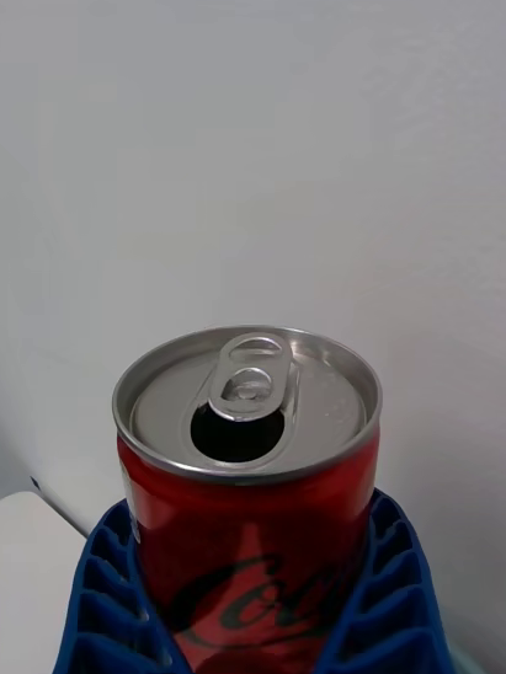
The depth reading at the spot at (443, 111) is 13.9 centimetres.
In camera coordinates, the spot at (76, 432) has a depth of 49.8 centimetres.
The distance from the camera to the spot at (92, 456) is 49.4 centimetres.
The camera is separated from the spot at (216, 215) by 22.3 centimetres.
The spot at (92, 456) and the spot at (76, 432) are 3.1 centimetres apart.
